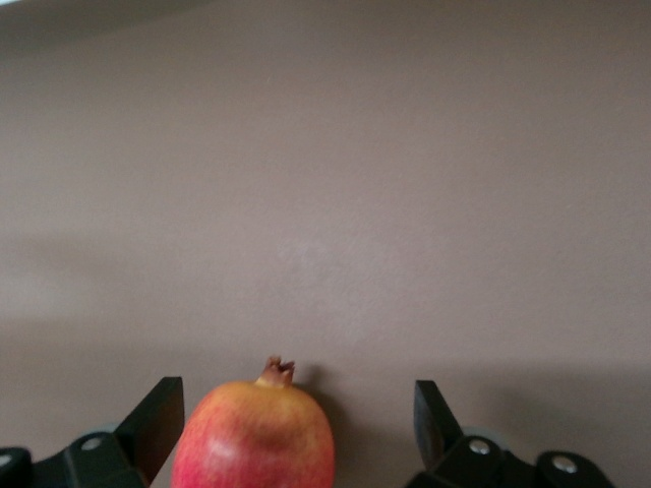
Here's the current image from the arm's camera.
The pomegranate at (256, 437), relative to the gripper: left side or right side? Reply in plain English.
Measured against the claw, the pomegranate at (256, 437) lies left.

